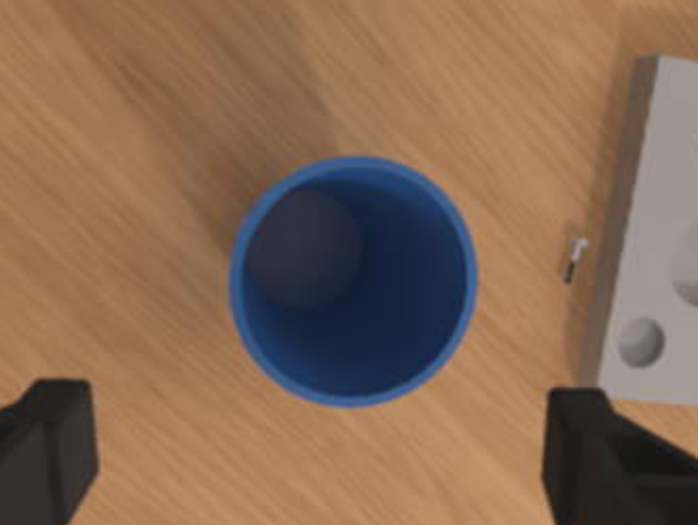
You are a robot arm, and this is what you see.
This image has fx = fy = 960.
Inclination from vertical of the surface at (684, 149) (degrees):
90
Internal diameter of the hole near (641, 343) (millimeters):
20
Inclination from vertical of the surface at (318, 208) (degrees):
90
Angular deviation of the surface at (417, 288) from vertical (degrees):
7
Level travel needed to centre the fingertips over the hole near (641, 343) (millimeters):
158
